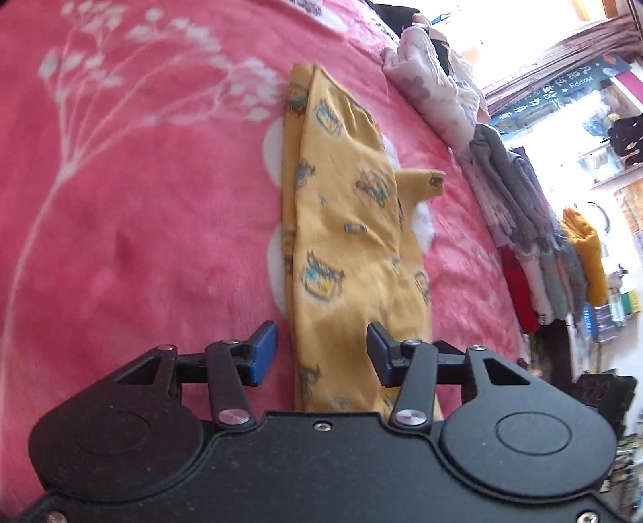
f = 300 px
- Judge whether point (262,318) lies more than 0.32 m away from the camera.
- no
- Can you tell me whether point (437,34) or point (113,203) is closer to the camera?
- point (113,203)
- How far is point (196,37) from me, looking through this camera?
- 0.167 m
